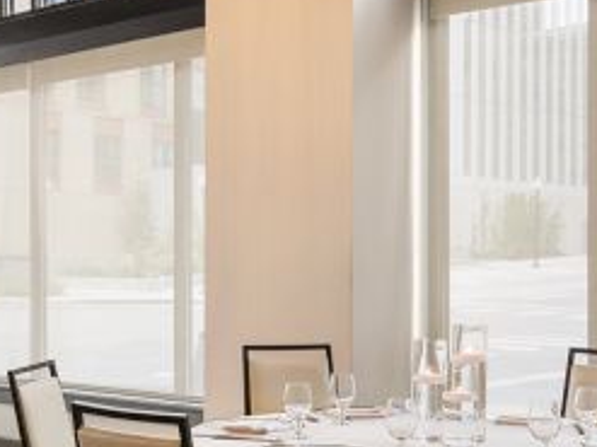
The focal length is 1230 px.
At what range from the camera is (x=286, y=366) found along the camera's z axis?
577 cm

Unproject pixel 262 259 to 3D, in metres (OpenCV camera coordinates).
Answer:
(-0.21, 0.20, 6.96)

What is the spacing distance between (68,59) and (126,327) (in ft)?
6.73

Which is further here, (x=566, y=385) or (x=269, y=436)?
(x=566, y=385)

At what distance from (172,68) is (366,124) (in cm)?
219

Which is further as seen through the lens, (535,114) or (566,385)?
(535,114)

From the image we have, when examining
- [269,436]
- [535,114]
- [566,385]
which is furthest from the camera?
[535,114]

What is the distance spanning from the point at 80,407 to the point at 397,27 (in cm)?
408

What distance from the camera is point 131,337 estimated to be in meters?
8.71

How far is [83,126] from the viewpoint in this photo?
904 centimetres

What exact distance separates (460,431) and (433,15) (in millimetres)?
3488

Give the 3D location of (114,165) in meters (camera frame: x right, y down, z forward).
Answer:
(-1.33, -0.43, 8.86)

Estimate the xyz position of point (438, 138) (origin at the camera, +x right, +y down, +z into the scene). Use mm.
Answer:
(751, -463, 7147)

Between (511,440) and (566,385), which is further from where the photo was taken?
(566,385)

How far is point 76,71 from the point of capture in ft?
29.6

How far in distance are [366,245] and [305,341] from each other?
2.01 ft

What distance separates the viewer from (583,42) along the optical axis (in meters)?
6.78

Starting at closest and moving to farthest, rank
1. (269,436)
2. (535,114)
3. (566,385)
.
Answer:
(269,436), (566,385), (535,114)

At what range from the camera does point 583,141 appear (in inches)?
267

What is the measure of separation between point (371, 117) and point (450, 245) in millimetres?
909

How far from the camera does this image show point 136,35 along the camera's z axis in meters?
8.56

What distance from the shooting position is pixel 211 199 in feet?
23.7

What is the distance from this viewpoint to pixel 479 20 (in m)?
7.09
